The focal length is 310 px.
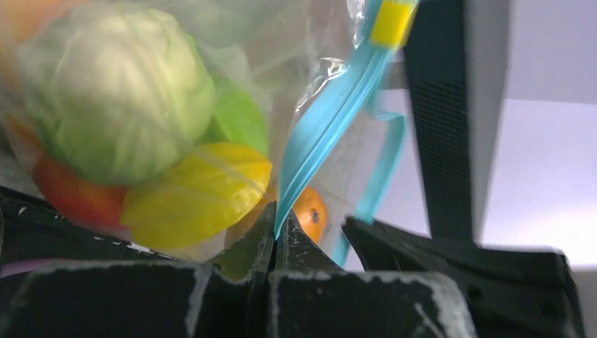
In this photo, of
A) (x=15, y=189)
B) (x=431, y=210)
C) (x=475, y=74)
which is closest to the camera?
(x=475, y=74)

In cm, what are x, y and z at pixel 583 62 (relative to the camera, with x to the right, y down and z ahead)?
(68.8, -25.6, 75.7)

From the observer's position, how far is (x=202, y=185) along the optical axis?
0.620 ft

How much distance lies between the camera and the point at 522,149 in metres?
0.865

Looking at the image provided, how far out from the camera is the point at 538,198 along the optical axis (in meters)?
0.801

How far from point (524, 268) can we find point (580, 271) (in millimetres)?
32

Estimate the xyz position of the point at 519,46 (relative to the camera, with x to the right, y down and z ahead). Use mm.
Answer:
(545, -303, 771)

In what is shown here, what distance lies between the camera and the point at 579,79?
0.803 metres

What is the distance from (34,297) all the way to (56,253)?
0.294 metres

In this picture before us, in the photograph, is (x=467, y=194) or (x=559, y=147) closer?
(x=467, y=194)

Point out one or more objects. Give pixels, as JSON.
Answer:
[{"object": "zipper strip", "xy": [328, 124]}]

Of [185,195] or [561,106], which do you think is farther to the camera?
[561,106]

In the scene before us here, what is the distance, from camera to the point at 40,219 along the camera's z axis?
243mm

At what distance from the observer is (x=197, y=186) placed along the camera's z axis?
0.189 m

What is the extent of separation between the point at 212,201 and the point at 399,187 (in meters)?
0.846

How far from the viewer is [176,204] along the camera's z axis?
190mm

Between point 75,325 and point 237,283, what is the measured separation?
1.8 centimetres

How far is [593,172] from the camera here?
0.780 metres
